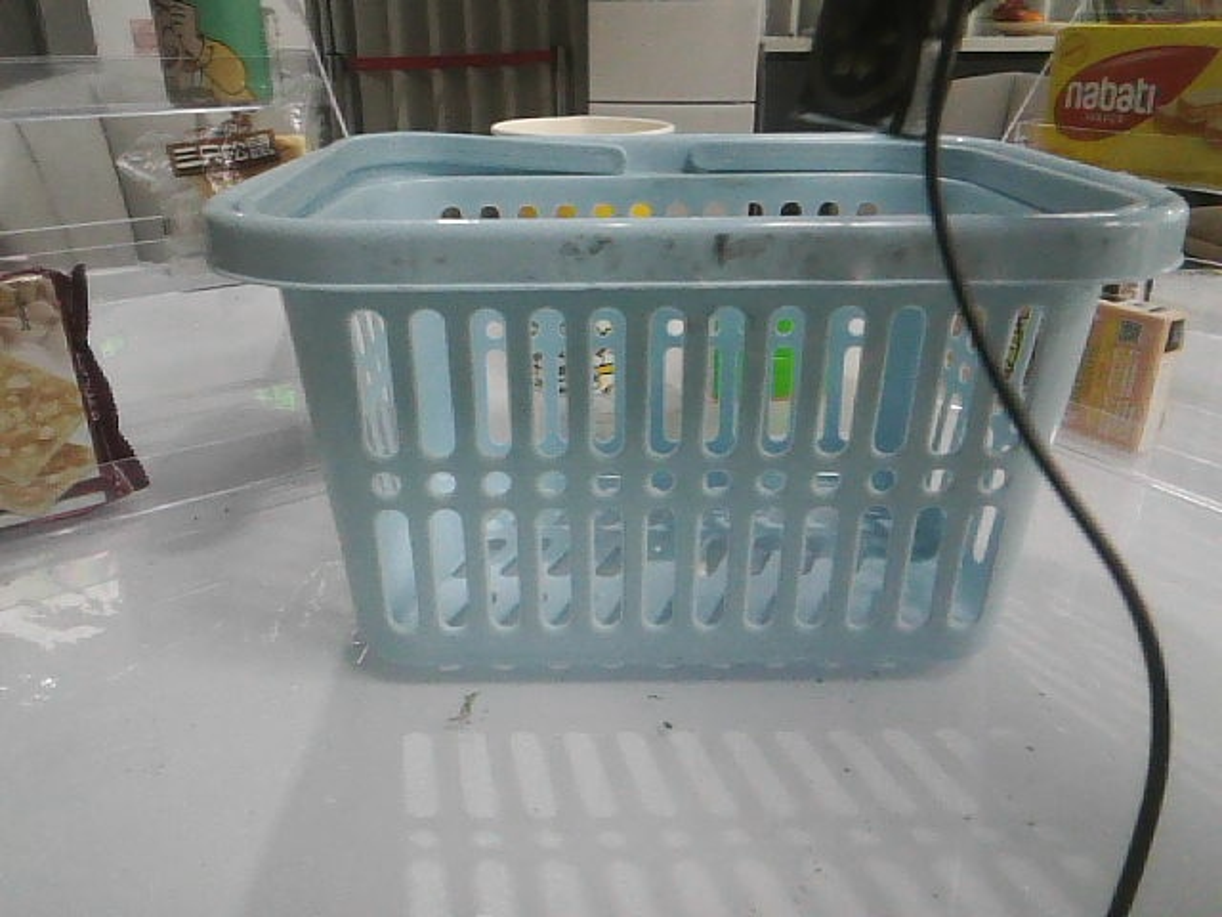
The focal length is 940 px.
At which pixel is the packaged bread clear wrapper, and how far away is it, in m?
(168, 163), 0.546 m
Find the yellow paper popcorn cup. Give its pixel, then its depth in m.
(537, 128), 0.667 m
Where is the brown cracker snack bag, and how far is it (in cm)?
(63, 451), 47.2 cm
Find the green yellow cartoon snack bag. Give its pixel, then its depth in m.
(210, 52), 0.585 m
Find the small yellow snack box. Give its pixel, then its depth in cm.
(1116, 383), 53.9 cm
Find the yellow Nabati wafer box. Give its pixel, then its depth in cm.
(1146, 98), 58.4 cm
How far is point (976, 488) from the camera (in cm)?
32.9
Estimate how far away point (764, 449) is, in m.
0.32
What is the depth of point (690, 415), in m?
0.31
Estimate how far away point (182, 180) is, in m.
0.55
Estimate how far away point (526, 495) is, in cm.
32.8
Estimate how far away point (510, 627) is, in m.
0.35
